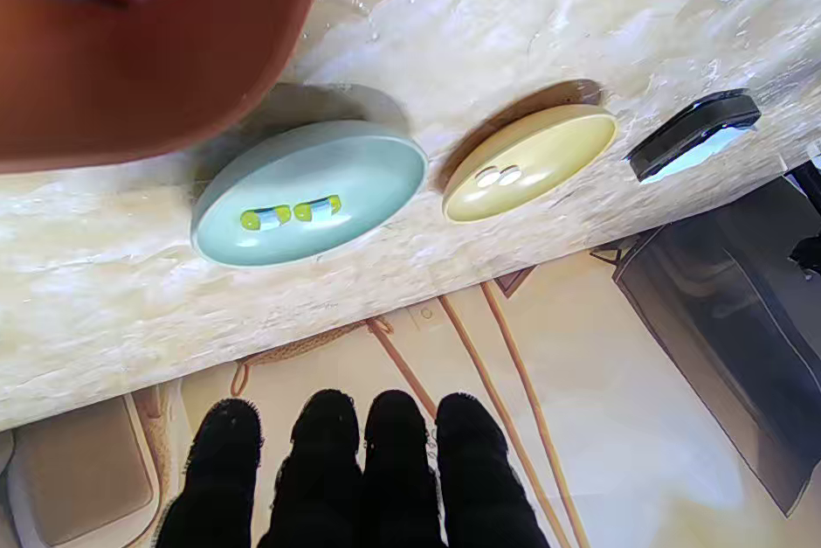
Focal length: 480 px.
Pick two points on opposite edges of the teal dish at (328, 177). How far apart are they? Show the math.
True span ~ 9.2 cm
Edges: (191, 236), (418, 147)
Span in the image = sqrt((418 - 191)**2 + (236 - 147)**2) = 244 px
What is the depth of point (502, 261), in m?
0.578
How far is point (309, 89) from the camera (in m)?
0.159
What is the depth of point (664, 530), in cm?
57.7
